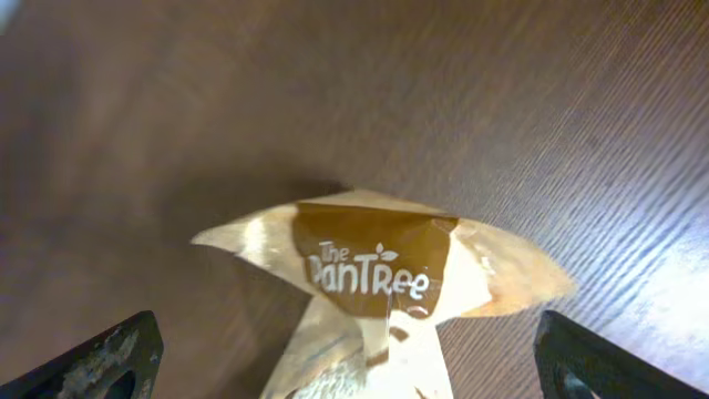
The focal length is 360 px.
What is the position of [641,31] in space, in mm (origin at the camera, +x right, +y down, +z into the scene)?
(167, -96, 205)

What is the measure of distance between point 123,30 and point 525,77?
0.247 metres

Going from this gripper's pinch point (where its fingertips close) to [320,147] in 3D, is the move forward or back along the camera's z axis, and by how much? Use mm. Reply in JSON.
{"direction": "forward", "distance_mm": 123}

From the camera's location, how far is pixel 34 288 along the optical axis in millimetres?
232

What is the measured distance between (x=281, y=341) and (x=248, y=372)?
0.098 ft

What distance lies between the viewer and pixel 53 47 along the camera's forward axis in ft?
0.739

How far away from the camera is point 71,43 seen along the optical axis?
0.736ft

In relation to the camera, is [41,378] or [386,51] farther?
[386,51]

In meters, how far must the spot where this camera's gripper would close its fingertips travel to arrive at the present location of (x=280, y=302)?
0.139

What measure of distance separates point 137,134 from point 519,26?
24.0cm

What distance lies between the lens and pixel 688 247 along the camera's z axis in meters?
0.208

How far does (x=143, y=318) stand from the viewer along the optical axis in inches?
3.37

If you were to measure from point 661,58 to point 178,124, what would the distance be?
11.36 inches

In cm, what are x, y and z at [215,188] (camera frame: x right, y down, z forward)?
(-8.4, -0.6, 22.3)

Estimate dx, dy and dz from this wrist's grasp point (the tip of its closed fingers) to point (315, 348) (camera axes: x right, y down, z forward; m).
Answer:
(-0.021, 0.055, 0.119)

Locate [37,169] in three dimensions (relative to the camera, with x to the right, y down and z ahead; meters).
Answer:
(-0.202, -0.019, 0.229)

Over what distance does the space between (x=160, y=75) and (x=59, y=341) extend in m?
0.185

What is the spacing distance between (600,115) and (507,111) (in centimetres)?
5.4

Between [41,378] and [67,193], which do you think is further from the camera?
[67,193]

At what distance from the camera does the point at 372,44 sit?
0.701 ft

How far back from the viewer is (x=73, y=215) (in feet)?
0.750

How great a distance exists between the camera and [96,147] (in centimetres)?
22.6

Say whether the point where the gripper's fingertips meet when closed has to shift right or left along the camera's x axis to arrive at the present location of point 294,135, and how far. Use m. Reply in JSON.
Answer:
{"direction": "left", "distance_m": 0.035}

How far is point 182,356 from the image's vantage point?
0.228m

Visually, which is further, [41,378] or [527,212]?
[527,212]
